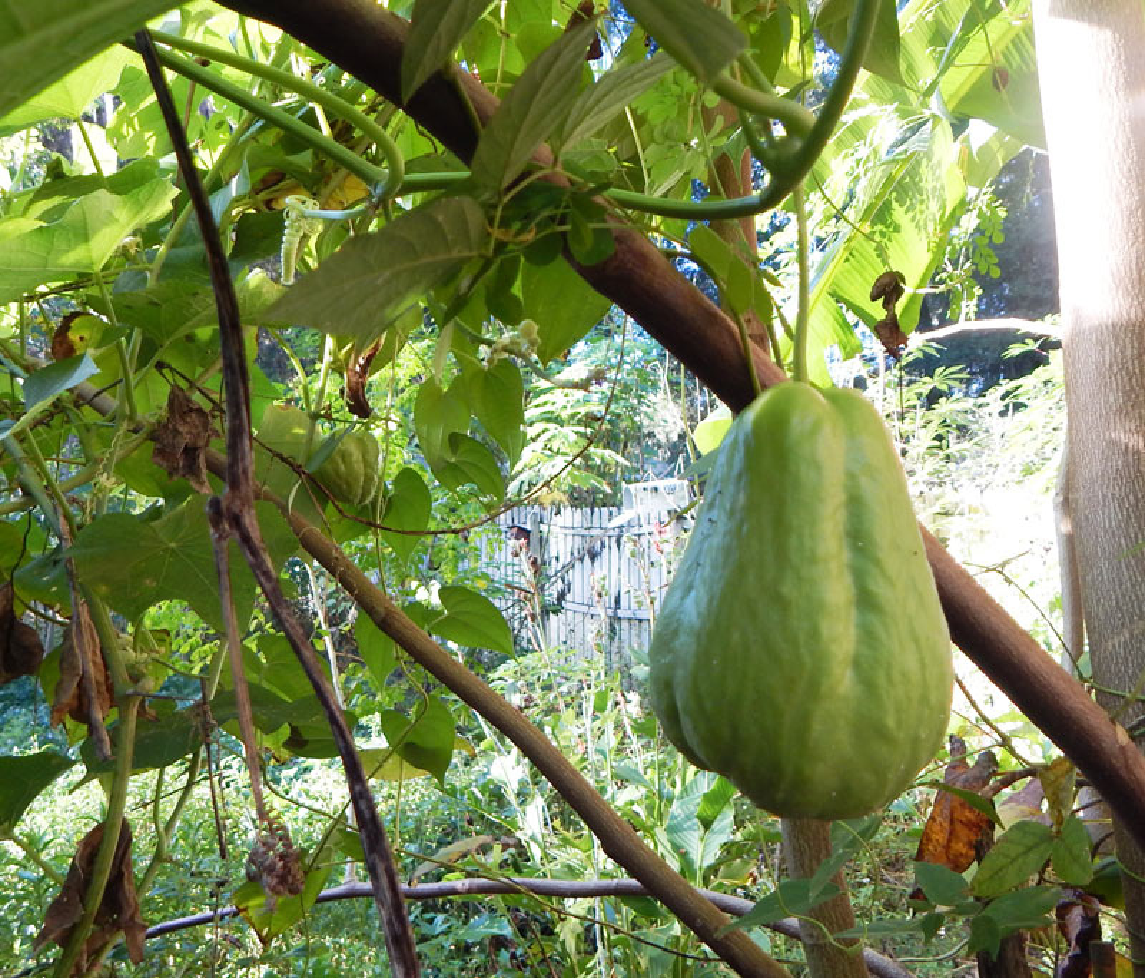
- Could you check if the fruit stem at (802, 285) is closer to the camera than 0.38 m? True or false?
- False.
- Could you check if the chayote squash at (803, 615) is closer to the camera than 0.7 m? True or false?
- True.
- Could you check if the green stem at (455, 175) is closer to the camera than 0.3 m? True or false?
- False.
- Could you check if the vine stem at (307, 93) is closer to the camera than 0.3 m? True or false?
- False.
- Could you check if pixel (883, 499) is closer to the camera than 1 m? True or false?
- True.
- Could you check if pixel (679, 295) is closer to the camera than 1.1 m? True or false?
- True.
